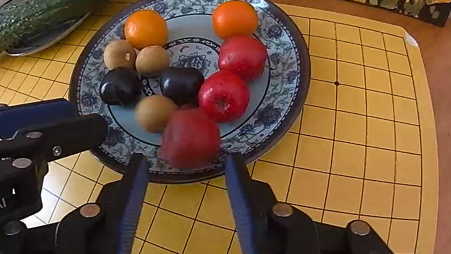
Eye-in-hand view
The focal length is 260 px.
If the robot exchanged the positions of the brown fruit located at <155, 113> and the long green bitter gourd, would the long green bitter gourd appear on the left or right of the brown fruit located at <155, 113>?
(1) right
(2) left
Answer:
1
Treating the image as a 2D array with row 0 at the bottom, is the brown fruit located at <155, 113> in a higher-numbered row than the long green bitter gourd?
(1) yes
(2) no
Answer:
2
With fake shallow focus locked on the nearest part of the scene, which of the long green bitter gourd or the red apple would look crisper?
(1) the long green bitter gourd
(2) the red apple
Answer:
2
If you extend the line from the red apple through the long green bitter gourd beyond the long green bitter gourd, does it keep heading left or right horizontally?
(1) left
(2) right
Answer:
1
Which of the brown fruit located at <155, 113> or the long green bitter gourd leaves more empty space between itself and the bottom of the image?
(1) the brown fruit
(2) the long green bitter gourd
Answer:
2
